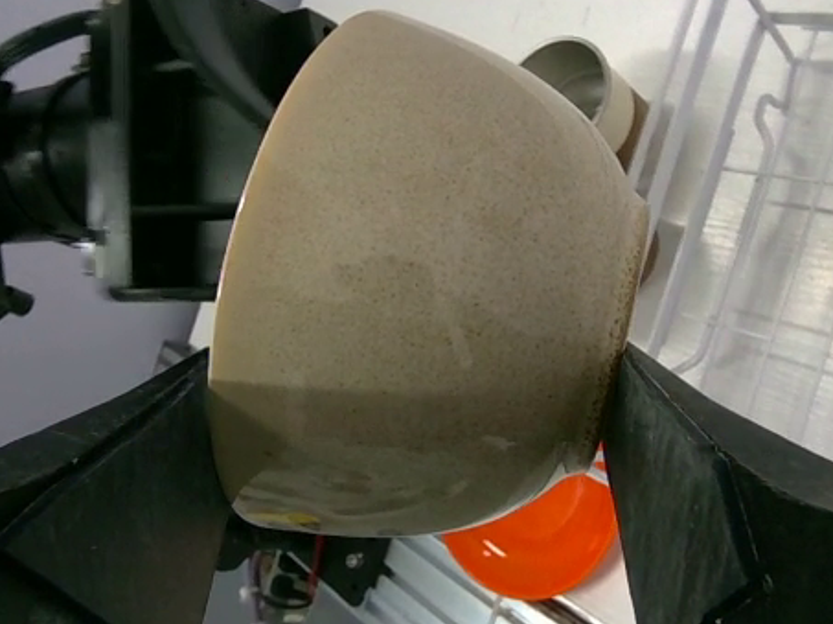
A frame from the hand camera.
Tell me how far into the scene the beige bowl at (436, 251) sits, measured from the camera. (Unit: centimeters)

11.9 centimeters.

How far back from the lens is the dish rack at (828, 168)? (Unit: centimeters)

40.7 centimeters.

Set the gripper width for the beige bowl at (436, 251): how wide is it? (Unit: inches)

2.8 inches.

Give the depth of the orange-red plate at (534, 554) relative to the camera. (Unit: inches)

18.3 inches.

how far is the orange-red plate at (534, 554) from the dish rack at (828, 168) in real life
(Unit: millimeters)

295 millimeters.

